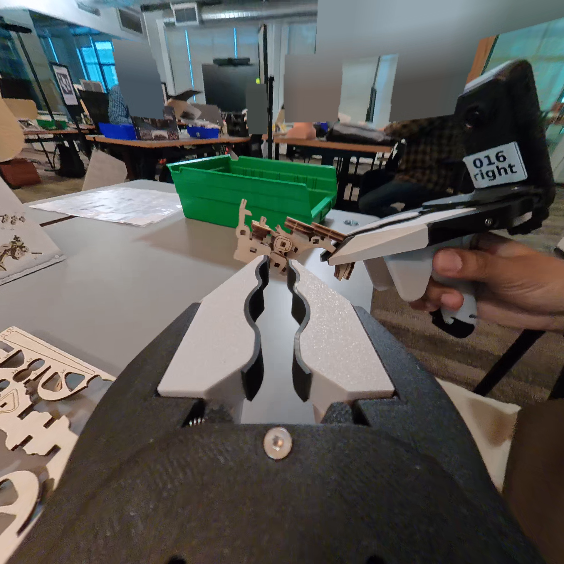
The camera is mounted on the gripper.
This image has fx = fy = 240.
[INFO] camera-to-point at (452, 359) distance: 1142 millimeters
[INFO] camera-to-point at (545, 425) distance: 176 millimeters
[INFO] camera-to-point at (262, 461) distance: 47 millimeters
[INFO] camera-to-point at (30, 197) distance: 2798 millimeters
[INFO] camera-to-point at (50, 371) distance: 184 millimeters
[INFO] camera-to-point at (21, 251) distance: 306 millimeters
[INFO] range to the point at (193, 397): 63 millimeters
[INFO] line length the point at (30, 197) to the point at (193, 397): 4149 millimeters
